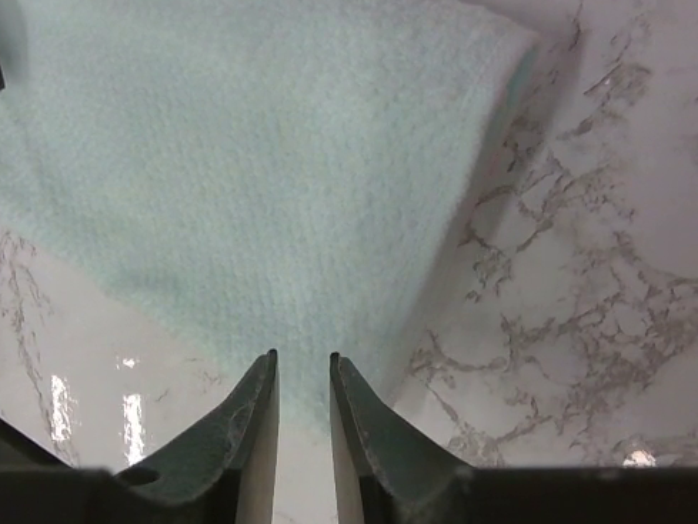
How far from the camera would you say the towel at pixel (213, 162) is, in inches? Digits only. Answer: 7.3
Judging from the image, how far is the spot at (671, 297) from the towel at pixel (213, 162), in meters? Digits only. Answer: 0.138
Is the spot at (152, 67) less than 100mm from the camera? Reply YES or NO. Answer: NO.
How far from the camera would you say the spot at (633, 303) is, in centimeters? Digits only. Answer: 14.4
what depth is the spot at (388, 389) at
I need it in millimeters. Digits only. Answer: 177
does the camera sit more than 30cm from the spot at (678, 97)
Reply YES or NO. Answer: NO.
